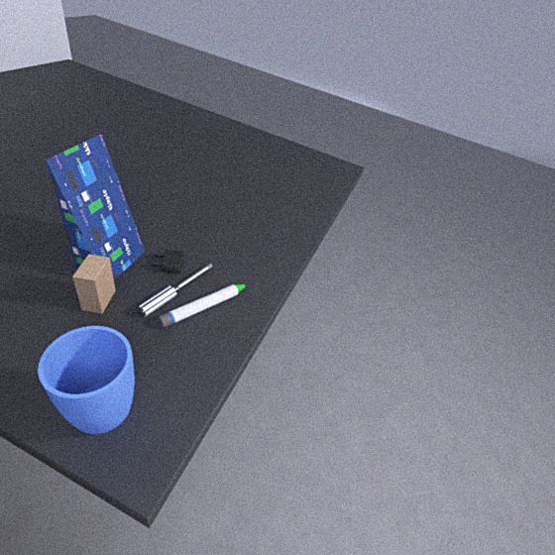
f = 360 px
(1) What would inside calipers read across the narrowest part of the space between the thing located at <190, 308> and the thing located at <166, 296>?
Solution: Approx. 1.6 centimeters.
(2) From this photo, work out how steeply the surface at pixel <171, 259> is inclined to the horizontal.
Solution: Approx. 2°.
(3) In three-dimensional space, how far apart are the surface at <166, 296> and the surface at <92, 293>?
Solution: Approx. 9.5 centimeters.
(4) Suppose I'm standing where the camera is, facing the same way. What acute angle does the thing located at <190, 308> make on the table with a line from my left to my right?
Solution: Approx. 40°.
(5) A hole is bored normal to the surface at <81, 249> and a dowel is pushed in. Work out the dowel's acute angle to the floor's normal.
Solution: Approx. 90°.
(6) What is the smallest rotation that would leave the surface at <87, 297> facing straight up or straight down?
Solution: Approx. 90°.
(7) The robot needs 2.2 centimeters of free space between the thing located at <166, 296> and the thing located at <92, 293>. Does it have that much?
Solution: Yep.
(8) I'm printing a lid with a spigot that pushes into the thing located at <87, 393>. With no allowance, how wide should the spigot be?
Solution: Approx. 7.1 centimeters.
